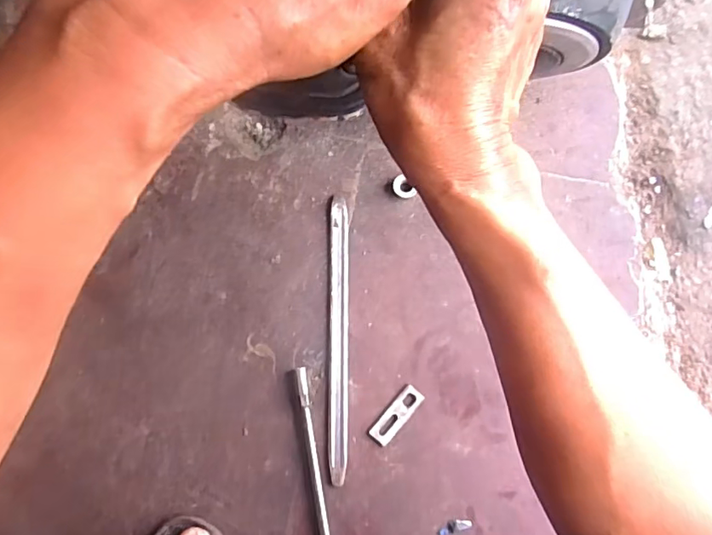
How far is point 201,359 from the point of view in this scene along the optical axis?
1.787 feet

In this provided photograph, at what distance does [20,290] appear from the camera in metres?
0.140

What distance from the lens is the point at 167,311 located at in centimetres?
55.5

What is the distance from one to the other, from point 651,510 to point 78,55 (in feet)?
0.815

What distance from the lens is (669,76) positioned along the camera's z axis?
59.6cm

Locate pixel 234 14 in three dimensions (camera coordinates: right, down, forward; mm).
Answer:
(-31, -66, 137)

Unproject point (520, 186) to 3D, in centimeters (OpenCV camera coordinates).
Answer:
(6.9, -3.4, 22.2)

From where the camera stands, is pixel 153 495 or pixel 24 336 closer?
pixel 24 336

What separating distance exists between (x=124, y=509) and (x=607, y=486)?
0.476 meters

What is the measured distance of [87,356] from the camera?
0.547 metres

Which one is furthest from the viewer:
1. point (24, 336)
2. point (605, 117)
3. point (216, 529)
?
point (605, 117)

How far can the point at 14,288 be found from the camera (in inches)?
5.44

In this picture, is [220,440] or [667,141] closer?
[220,440]

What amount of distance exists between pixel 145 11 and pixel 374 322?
0.436m

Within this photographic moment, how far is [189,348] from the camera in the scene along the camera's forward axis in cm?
54.8

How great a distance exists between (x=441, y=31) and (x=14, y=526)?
0.597 meters

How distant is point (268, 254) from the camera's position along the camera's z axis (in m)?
0.560

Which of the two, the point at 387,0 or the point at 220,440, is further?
the point at 220,440

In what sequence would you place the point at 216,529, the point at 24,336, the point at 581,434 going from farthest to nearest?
1. the point at 216,529
2. the point at 581,434
3. the point at 24,336

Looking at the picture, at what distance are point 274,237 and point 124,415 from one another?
0.236 m

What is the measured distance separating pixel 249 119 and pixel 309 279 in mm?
193

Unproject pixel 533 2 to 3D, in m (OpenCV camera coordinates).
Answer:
(0.068, -0.102, 0.203)

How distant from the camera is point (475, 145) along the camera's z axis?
0.684ft
